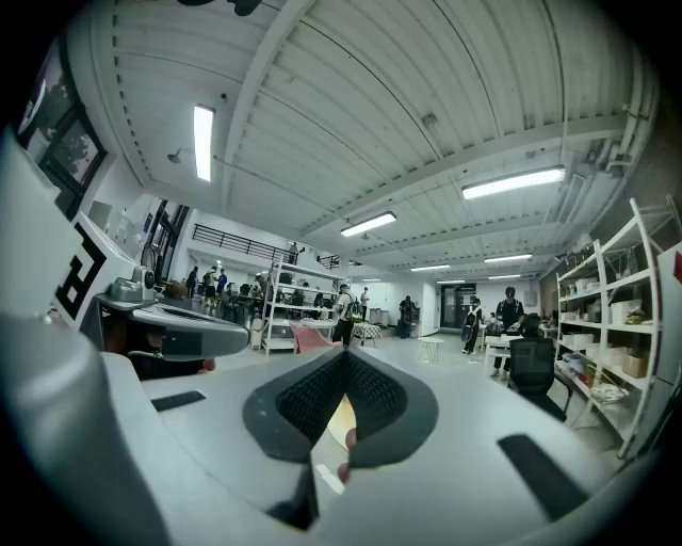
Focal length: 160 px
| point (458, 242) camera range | 344 cm |
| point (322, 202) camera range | 278 cm |
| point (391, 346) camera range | 429 cm |
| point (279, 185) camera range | 228 cm |
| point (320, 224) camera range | 338 cm |
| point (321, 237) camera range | 440 cm |
